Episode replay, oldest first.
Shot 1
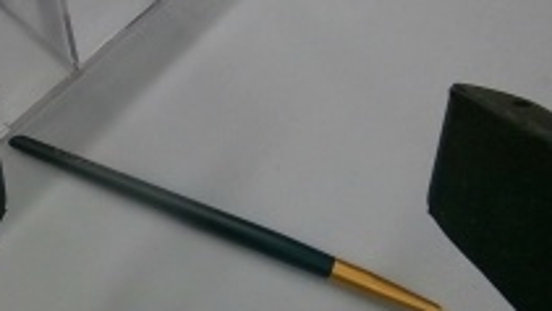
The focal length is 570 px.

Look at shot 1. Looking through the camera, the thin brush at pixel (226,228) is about 17.7 centimetres away.
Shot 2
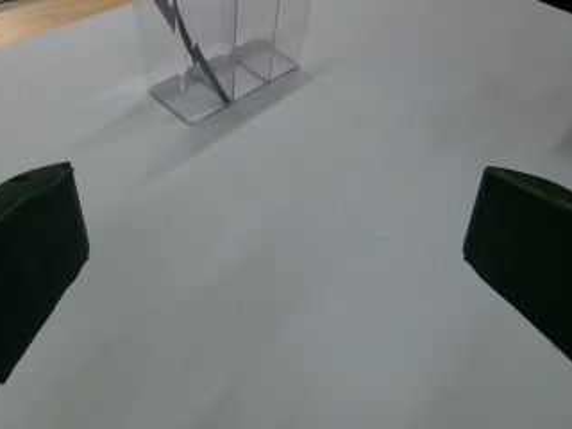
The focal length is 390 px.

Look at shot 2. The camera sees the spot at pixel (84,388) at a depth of 17.6 centimetres.
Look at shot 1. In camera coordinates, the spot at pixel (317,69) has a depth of 21.0 centimetres.
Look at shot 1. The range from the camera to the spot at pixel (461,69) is 22.2 centimetres.
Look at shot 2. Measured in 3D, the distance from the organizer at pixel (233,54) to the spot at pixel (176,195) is 10.9 centimetres.
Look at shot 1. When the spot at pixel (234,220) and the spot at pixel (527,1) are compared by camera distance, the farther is the spot at pixel (527,1).
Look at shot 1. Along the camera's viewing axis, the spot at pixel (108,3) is 17.5 centimetres out.
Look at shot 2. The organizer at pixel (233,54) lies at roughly 27.3 centimetres from the camera.
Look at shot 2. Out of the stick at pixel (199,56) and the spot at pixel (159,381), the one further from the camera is the stick at pixel (199,56).
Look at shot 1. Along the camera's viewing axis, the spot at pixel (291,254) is 17.8 centimetres out.
